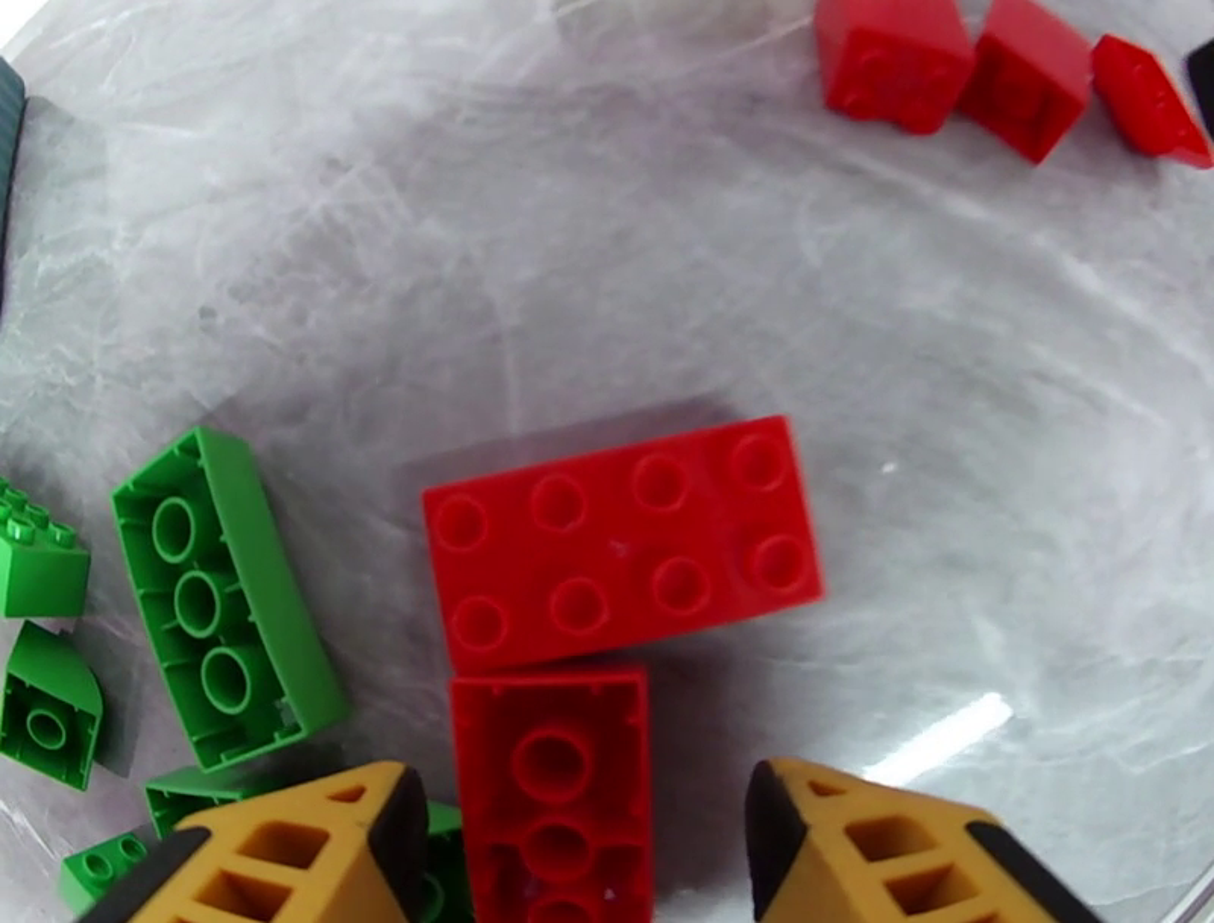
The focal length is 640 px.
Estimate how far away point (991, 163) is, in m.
0.12
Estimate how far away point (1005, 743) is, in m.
0.11
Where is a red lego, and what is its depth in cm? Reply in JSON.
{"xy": [625, 545], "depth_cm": 10.0}
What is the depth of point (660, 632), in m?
0.10
